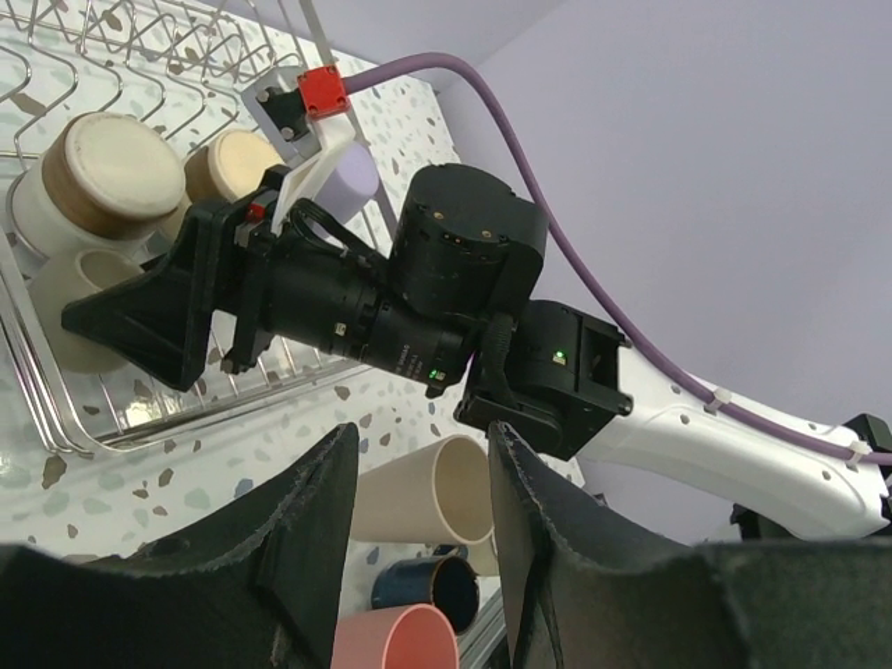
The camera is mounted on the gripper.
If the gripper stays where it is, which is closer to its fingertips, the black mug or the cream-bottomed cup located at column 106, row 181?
The cream-bottomed cup.
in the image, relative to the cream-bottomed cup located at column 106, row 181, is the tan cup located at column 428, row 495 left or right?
Right.
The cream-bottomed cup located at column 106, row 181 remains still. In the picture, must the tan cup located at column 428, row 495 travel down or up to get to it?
Up.
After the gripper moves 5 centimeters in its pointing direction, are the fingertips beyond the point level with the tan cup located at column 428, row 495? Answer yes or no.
No.
